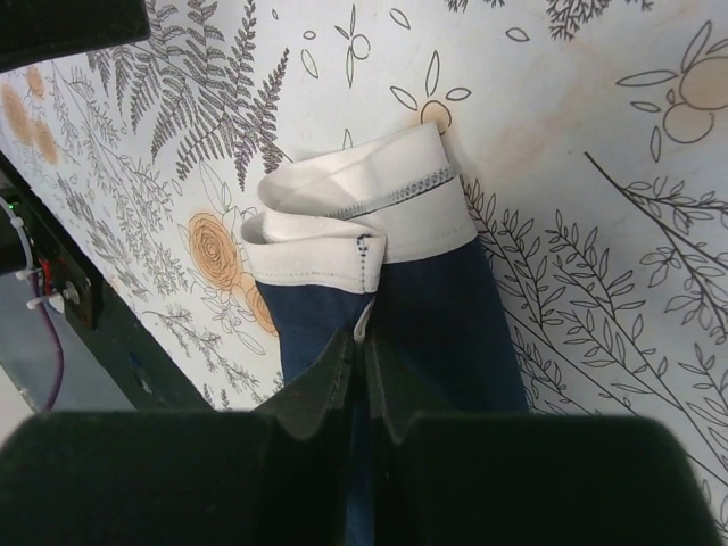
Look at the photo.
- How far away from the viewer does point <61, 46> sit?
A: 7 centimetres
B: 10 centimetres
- B: 10 centimetres
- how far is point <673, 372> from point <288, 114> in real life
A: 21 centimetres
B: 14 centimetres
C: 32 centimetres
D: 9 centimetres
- B: 14 centimetres
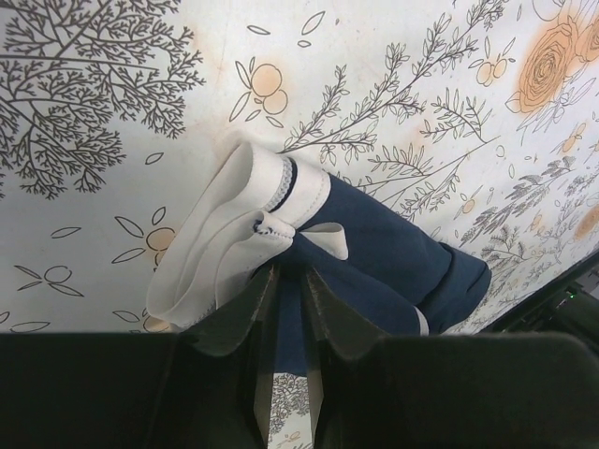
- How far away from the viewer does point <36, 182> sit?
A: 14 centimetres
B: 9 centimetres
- B: 9 centimetres
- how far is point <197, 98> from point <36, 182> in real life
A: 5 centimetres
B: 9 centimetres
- A: 5 centimetres
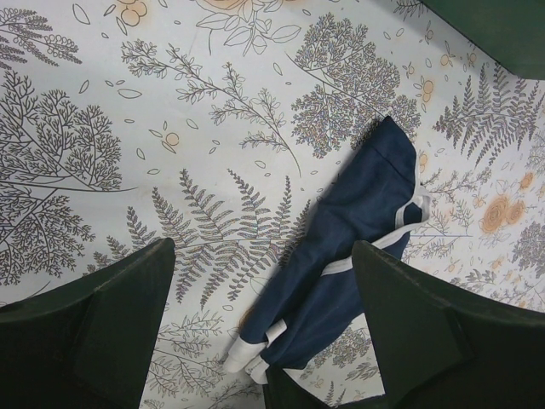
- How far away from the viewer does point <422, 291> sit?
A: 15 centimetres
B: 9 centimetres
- B: 9 centimetres
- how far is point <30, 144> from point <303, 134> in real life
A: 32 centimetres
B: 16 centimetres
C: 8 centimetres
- B: 16 centimetres
